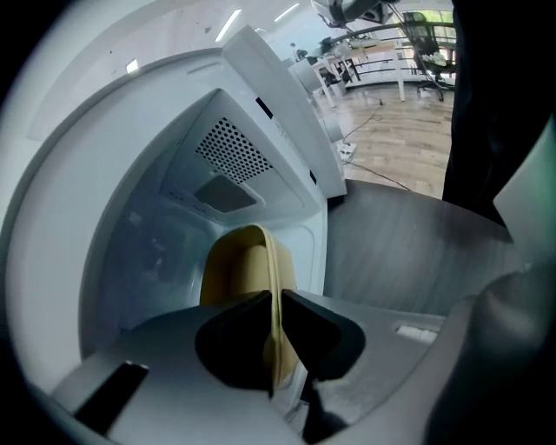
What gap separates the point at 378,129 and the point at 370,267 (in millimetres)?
1699

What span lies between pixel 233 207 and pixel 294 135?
142mm

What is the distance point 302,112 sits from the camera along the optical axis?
10.4 centimetres

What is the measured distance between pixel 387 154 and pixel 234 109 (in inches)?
56.25

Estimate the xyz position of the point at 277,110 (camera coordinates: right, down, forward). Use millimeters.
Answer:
(0, -106, 101)

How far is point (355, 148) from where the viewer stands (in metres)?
1.128

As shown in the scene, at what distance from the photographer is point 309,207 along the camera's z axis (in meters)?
0.177

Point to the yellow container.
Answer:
[240, 269]

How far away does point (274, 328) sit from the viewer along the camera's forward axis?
9.3 centimetres

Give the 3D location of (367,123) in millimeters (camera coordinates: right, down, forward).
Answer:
(1068, -1188, 1157)

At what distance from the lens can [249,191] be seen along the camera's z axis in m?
0.166

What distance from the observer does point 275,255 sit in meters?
0.126

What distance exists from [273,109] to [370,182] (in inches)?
7.88

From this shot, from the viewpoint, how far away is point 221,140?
0.327 ft

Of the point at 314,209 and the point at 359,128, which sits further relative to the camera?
the point at 359,128

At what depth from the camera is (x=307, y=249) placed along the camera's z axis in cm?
18.4

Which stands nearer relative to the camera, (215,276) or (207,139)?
(207,139)

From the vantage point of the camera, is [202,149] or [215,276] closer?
[202,149]
